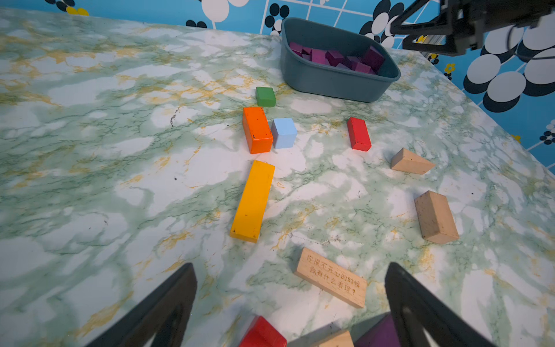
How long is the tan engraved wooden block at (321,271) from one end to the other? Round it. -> 0.07 metres or so.
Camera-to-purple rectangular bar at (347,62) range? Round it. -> The purple rectangular bar at (347,62) sits about 0.45 metres away.
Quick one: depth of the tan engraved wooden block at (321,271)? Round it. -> That's 0.20 metres.
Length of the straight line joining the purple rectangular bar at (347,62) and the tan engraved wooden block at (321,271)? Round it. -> Best guess: 0.42 metres.
